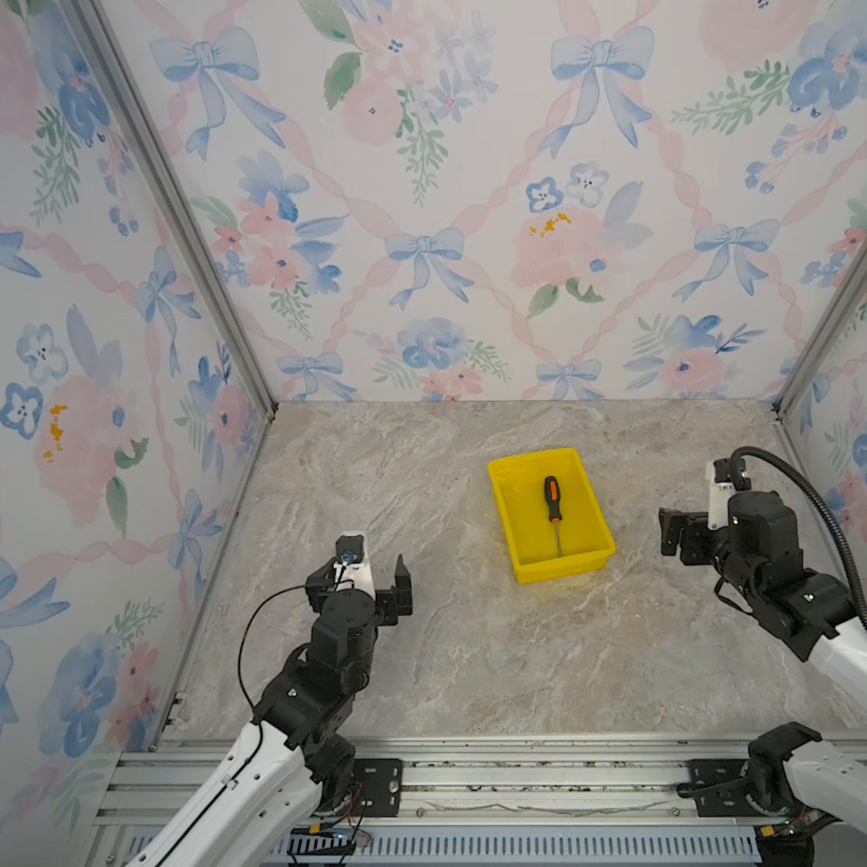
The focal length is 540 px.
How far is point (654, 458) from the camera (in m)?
1.137
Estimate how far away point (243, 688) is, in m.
0.577
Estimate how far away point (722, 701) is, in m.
0.833
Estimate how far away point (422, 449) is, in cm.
115.0
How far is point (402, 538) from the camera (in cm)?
101.1
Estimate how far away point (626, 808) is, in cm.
74.1
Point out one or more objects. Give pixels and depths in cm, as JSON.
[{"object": "orange black handled screwdriver", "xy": [553, 493], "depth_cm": 103.8}, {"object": "yellow plastic bin", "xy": [538, 546], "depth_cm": 99.3}, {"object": "aluminium base rail", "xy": [465, 801], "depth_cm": 75.1}]
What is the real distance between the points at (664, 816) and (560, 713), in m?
0.189
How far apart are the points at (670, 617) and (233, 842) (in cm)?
68.9
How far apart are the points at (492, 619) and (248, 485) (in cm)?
61.2
